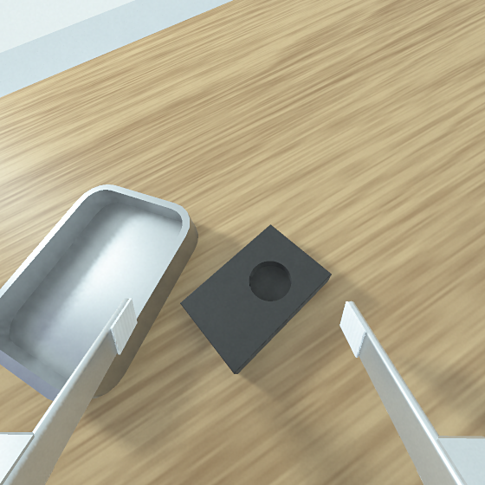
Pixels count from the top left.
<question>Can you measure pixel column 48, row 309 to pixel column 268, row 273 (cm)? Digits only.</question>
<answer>14</answer>
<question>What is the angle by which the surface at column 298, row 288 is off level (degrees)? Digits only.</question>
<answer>0</answer>
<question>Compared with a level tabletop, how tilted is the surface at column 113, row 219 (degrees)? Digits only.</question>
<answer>0</answer>
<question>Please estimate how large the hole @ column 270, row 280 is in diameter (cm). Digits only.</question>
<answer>2</answer>
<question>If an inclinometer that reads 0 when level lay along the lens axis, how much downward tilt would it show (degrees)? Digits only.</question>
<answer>61</answer>
